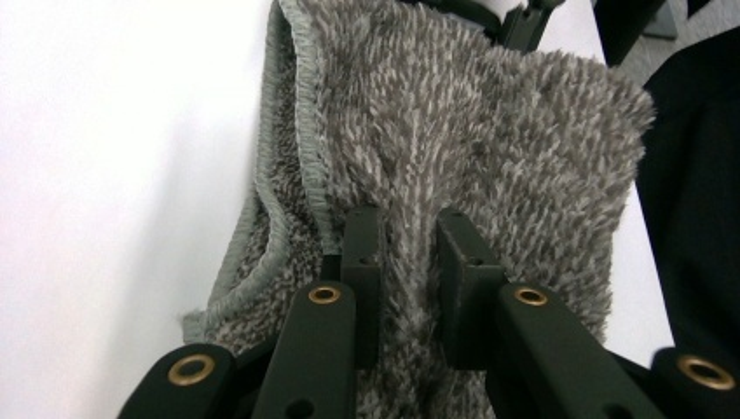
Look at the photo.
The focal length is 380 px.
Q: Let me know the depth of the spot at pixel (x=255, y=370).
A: 0.067m.
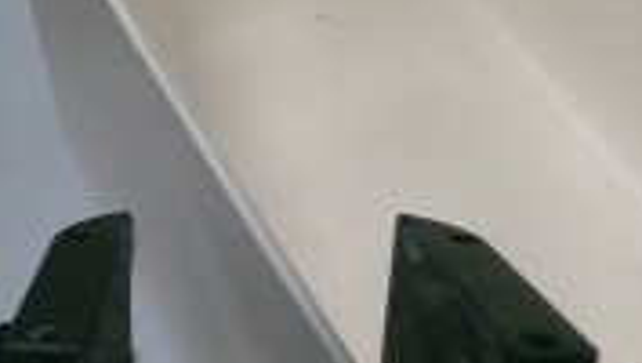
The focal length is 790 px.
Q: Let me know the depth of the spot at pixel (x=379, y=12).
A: 0.296m.
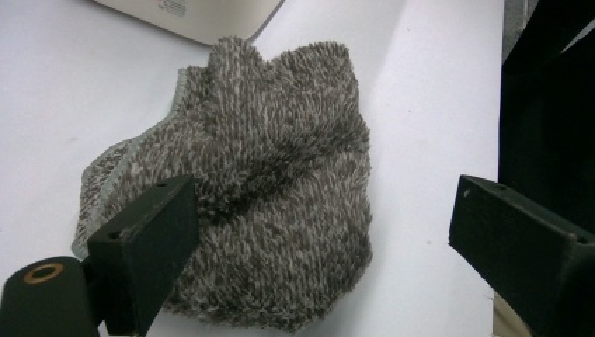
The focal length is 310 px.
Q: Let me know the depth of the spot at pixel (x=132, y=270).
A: 0.062m.
